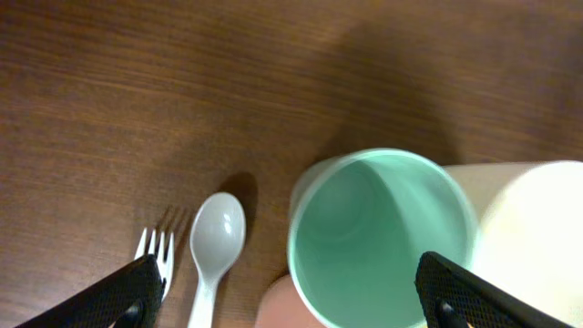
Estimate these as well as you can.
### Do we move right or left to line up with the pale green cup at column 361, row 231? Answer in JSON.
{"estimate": "right"}

